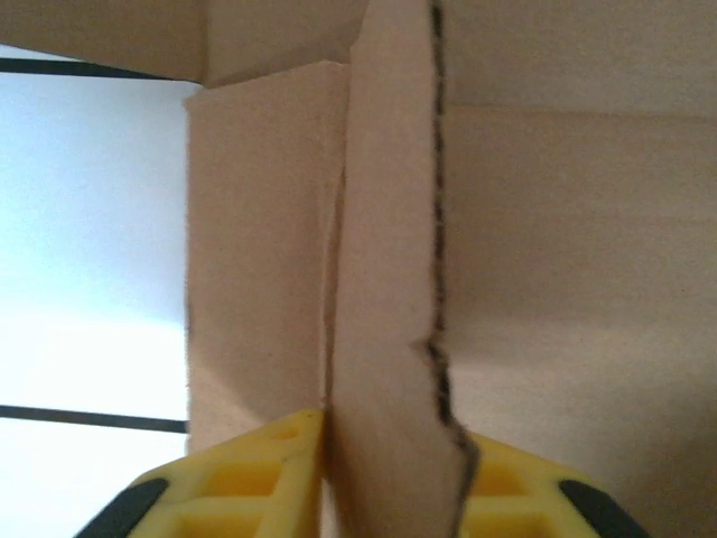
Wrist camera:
<question>What distance separates the point at 43,491 from the camera? In metres, please. Roughly is fine.</question>
<answer>0.13</answer>
<question>Which object, the point at 595,399 or the point at 388,472, has more distance to the camera?</question>
<answer>point at 595,399</answer>
<question>The point at 233,44 and the point at 388,472: distance? In metres, please. Roughly is fine.</question>
<answer>0.11</answer>
<question>How far away from the viewer does the point at 521,479 sit? In metres, please. Roughly is fine.</question>
<answer>0.06</answer>
<question>Could you work out the distance between the point at 77,428 and the point at 521,479? In metres, please. Roughly is fine.</question>
<answer>0.13</answer>
<question>How far away from the viewer does the point at 689,430 sit? In metres, please. Roughly is fine.</question>
<answer>0.12</answer>
<question>Compute the depth of the point at 77,428 in camera coordinates. In metres, please. Roughly is fine.</question>
<answer>0.13</answer>
